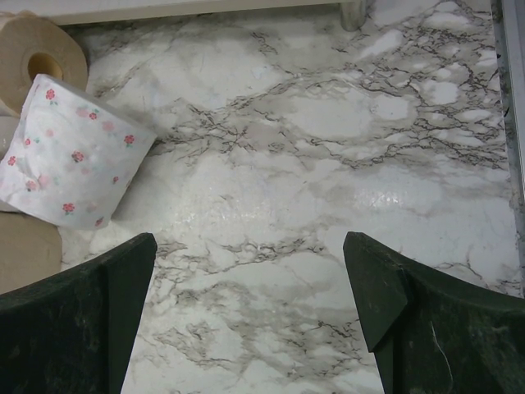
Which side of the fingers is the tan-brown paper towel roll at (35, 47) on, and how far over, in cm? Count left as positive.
23.4
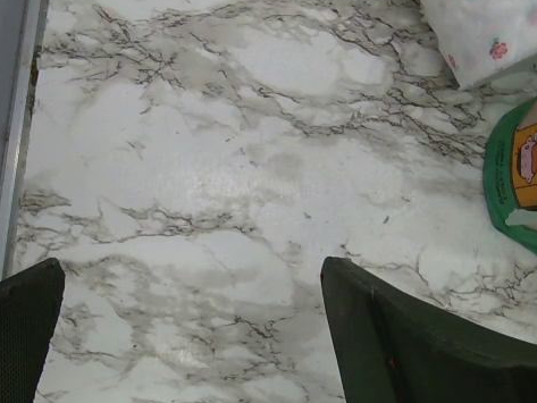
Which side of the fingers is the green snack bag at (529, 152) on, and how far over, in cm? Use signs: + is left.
-18.9
